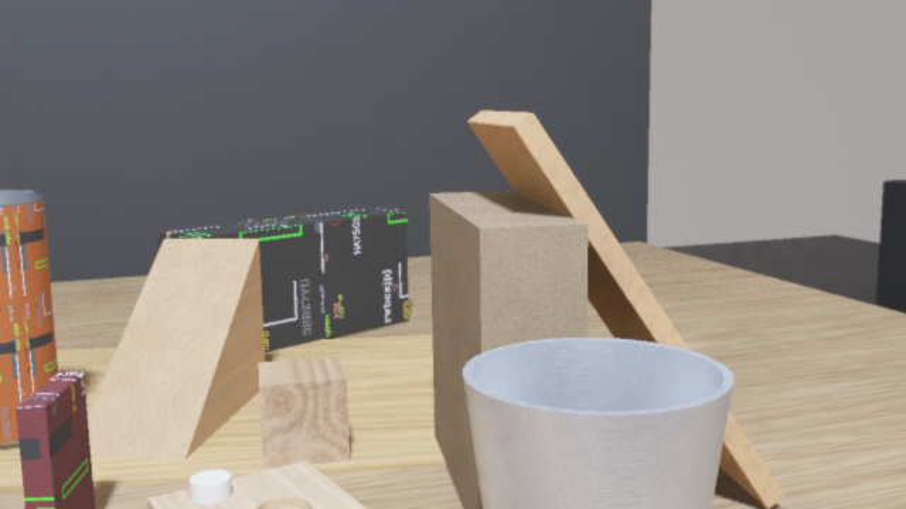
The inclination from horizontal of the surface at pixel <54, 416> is 90 deg.
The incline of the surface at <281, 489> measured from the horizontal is 0 deg.
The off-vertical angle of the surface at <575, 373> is 8 deg.
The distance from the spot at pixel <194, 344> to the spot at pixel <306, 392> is 10 centimeters.
